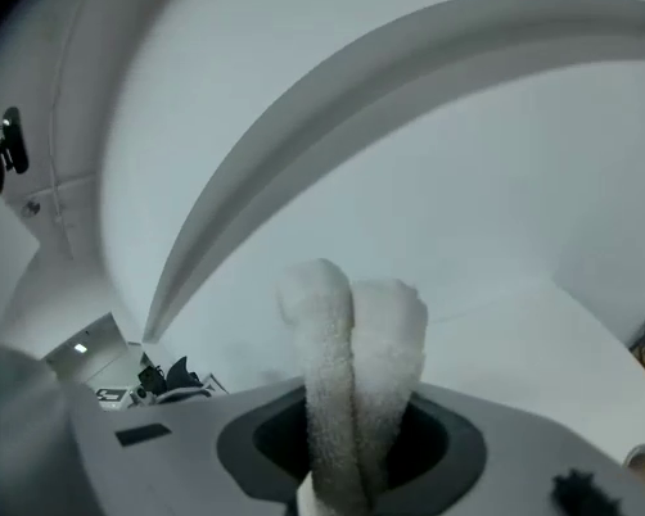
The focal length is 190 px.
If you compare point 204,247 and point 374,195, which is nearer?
point 374,195

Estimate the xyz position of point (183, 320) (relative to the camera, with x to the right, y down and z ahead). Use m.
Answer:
(-1.065, 0.440, 1.298)

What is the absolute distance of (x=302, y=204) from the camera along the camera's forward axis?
0.572m

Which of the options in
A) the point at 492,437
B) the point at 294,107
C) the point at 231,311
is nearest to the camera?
the point at 492,437

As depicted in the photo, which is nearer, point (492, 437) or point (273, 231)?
point (492, 437)

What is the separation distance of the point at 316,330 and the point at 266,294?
731 millimetres

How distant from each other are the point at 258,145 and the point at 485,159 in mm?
550

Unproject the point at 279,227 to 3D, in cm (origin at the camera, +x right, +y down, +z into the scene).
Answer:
(-14.0, -9.8, 63.4)

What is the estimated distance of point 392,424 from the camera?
2.22 inches

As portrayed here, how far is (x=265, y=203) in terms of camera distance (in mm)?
630

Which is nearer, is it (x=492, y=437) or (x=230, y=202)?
(x=492, y=437)

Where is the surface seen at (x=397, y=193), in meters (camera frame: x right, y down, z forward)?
(0.180, -0.163, 0.444)

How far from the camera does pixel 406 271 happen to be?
19.42 inches

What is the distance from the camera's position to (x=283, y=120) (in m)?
0.423

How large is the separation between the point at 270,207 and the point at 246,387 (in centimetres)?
133.4

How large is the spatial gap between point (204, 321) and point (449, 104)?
1.484 metres

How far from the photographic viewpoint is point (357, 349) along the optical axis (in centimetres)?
7.0

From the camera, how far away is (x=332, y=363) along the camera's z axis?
0.231 ft

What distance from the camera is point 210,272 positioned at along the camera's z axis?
90.1cm

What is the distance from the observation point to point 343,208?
0.520 metres

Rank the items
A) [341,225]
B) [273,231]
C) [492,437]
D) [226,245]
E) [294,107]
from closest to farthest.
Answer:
[492,437]
[294,107]
[341,225]
[273,231]
[226,245]

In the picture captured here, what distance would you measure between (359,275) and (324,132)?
0.408 m

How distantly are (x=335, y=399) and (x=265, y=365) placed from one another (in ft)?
3.651
